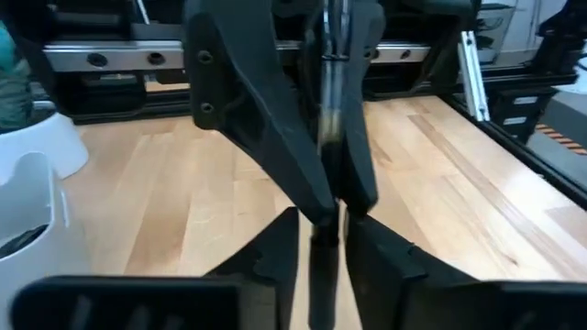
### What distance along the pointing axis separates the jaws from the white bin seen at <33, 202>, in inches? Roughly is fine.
6 inches.

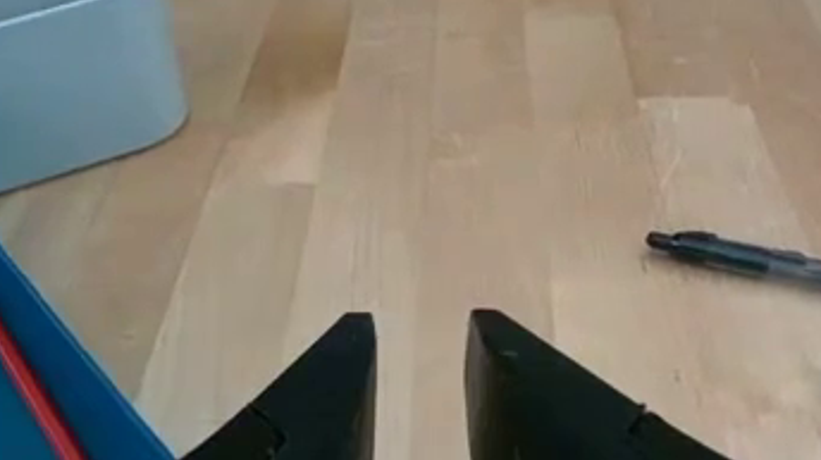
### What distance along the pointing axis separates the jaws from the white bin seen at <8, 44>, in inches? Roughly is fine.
8 inches.

